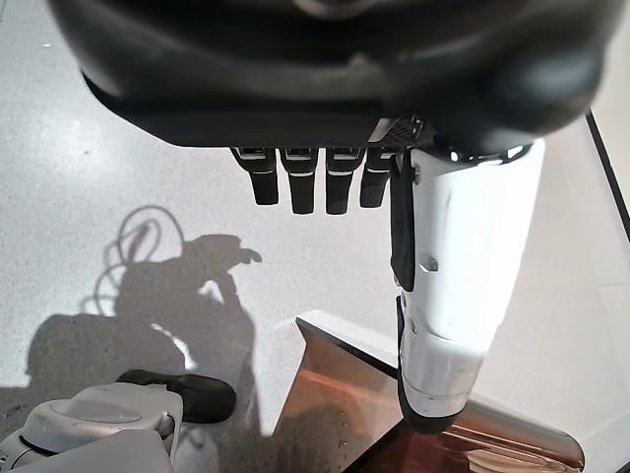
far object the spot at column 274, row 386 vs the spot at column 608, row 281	The spot at column 608, row 281
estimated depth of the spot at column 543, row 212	40.3 inches
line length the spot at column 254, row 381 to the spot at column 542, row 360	32.3 inches
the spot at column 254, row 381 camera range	22.4 inches
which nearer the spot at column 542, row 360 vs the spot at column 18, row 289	The spot at column 18, row 289
